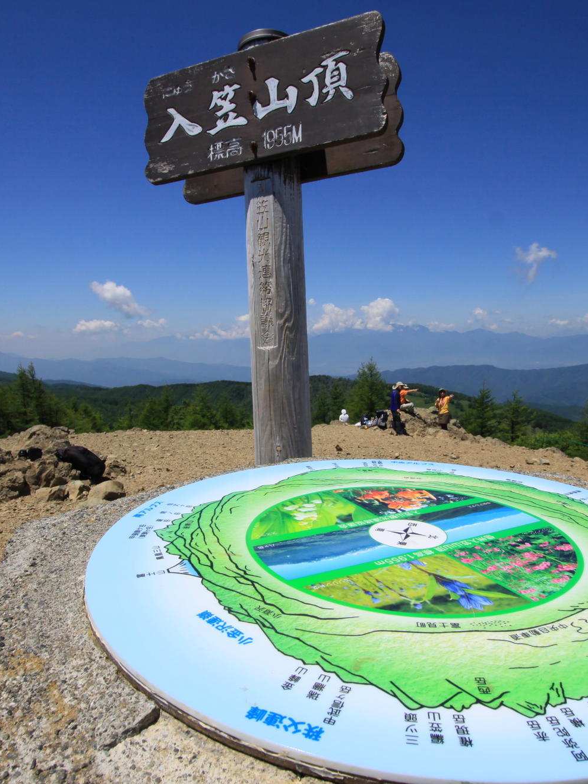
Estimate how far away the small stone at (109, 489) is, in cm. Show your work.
Edge pixels: (88, 496), (123, 487)
Physical size ≈ 36.3 cm
Size in the image = √((123 − 88)² + (496 − 487)²) = 36 px
Focal length ≈ 490 px
Depth = focal length × physical size / size in the image = 490 × 36.3 / 36 = 494.1 cm
